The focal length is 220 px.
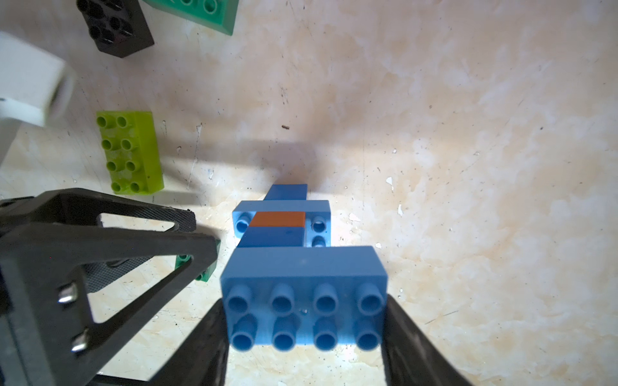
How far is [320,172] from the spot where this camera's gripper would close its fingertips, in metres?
0.113

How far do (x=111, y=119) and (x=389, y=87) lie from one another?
8.49 inches

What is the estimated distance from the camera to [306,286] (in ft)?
0.266

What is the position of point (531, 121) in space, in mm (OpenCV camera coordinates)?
(180, -47, 169)

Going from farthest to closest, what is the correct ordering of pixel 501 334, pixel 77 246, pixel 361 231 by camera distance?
pixel 501 334 > pixel 361 231 > pixel 77 246

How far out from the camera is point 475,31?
156mm

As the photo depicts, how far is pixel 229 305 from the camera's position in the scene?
8.0 centimetres

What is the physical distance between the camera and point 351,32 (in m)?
0.160

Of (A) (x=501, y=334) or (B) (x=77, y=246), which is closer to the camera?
(B) (x=77, y=246)

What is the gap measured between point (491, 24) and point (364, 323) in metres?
0.206

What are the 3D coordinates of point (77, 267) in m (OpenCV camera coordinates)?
(-0.094, 0.032, 0.091)

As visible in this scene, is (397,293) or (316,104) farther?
(397,293)

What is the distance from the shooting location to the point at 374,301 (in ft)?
0.262

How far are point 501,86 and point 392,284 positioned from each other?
18.0 cm

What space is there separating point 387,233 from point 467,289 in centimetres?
9.8

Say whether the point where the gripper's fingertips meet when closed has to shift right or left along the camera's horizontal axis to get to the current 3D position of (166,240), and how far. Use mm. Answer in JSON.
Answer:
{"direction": "left", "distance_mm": 73}

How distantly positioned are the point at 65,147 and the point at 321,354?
0.318 meters

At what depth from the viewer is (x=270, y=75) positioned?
0.560 feet

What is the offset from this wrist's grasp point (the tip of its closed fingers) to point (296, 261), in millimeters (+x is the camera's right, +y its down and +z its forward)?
(-3, -22, -7)

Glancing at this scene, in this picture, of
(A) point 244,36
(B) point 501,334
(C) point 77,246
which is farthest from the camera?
(B) point 501,334

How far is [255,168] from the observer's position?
0.191 metres

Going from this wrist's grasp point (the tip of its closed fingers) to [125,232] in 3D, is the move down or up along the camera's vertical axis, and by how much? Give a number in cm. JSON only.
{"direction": "up", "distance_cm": 3.0}

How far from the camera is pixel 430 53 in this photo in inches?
6.33

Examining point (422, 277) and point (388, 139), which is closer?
point (388, 139)

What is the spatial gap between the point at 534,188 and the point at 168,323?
1.240 ft

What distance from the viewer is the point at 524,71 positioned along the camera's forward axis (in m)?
0.161

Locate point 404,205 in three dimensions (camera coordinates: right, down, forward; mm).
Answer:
(91, 16, 192)
